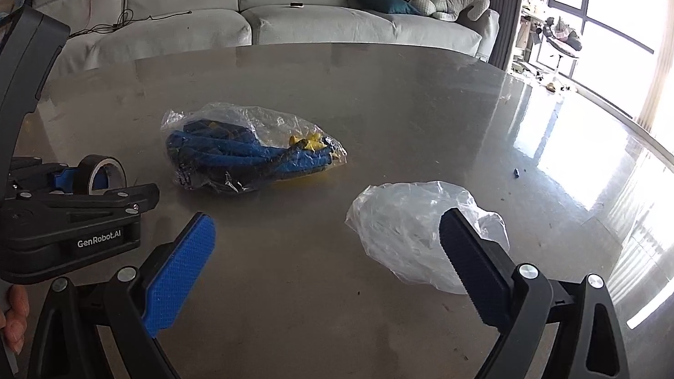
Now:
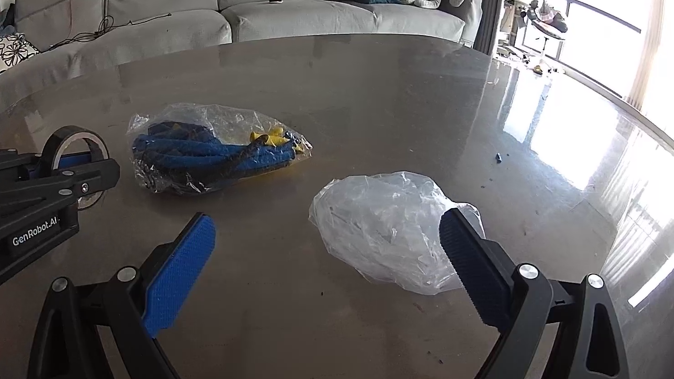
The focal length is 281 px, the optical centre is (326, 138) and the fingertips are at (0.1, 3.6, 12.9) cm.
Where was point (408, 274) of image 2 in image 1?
[445, 275]
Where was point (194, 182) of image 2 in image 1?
[233, 181]
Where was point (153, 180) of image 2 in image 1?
[188, 177]
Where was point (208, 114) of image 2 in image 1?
[249, 116]
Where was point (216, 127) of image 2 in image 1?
[257, 128]
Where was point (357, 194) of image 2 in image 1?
[399, 200]
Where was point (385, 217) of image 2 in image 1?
[426, 222]
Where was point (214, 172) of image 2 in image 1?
[253, 172]
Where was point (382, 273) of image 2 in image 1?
[417, 274]
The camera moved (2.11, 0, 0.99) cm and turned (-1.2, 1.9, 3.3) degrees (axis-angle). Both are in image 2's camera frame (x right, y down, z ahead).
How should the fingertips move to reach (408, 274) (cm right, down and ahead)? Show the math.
Same point in image 1: (445, 275)
Lens distortion: too large to triangulate
Estimated depth ≈ 12.7 cm
Right of the camera ≈ 4.2 cm
Down from the camera ≈ 6.9 cm
From the fingertips = (right, down, depth) - fingertips = (4.2, 6.9, 12.7) - (0.1, 3.6, 12.9) = (4.1, 3.3, -0.2) cm
Between the fingers? no
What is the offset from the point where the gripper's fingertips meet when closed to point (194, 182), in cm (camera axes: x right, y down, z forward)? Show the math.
Same point in image 1: (233, 181)
Lens distortion: too large to triangulate
Estimated depth ≈ 18.1 cm
Right of the camera ≈ -9.4 cm
Down from the camera ≈ 3.0 cm
From the fingertips = (right, down, depth) - fingertips = (-9.4, 3.0, 18.1) - (0.1, 3.6, 12.9) = (-9.5, -0.6, 5.2) cm
Between the fingers? no
